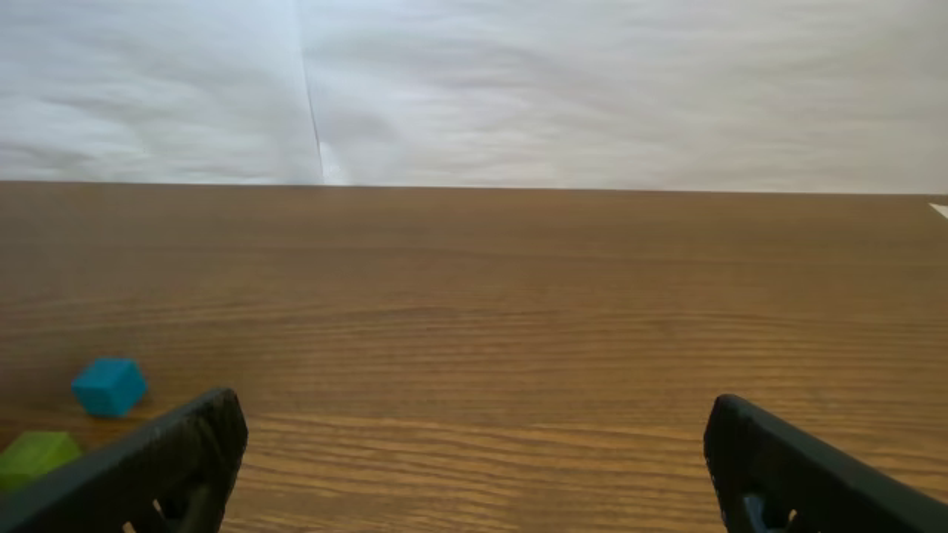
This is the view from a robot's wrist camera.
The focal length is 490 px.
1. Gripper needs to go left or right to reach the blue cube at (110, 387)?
Left.
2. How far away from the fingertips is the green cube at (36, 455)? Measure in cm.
29.5 centimeters.
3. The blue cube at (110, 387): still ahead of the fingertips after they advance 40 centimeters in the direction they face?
No.
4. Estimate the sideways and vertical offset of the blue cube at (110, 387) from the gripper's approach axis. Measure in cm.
Left: 23.7 centimeters, down: 13.9 centimeters.
